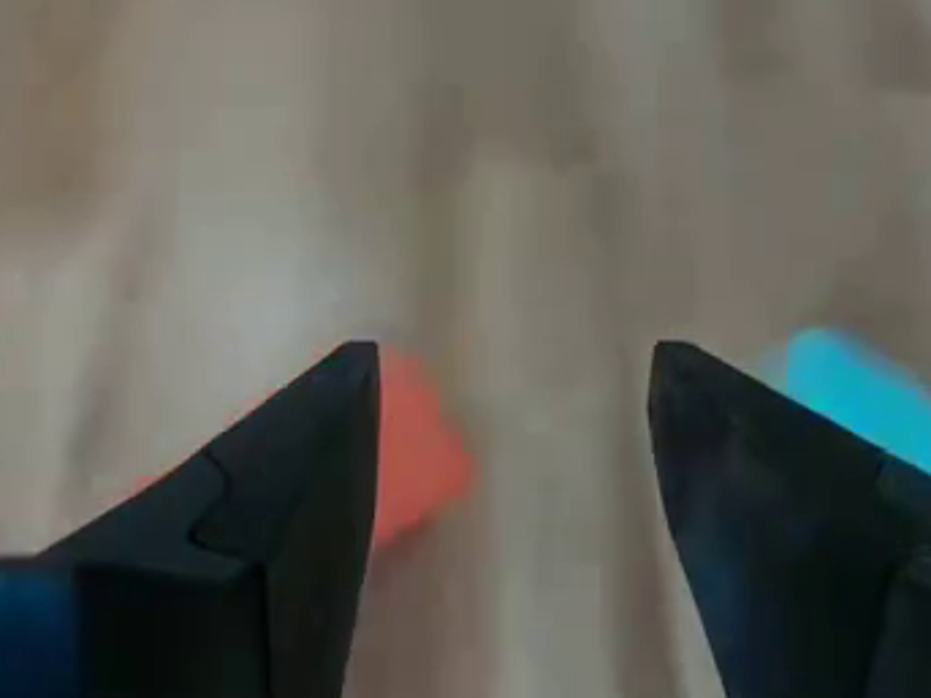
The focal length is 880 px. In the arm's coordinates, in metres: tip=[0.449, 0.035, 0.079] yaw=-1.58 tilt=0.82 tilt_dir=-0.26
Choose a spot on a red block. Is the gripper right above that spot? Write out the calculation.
Red block: pixel (419, 457)
Going straight down, the gripper lands at: (386, 494)
Error right in the image ≈ 0.007 m
Error up in the image ≈ 0.008 m
Image right, in the arm's axes = (cos(yaw), sin(yaw)) = (cos(-1.58), sin(-1.58)) = (-0.009, -1.000)
Image up, in the arm's axes = (-sin(yaw), cos(yaw)) = (1.000, -0.009)
Move = error right × image right + error up × image up = 0.007 × (-0.009, -1.000) + 0.008 × (1.000, -0.009) = (0.008, -0.007) m
Goal = tip + move = (0.449, 0.035) + (0.008, -0.007) = (0.457, 0.028) m
Length of the move = √(0.008² + (-0.007)²) = 0.011 m
Lined up (within 0.02 m)? 0.011 < 0.02, so yes
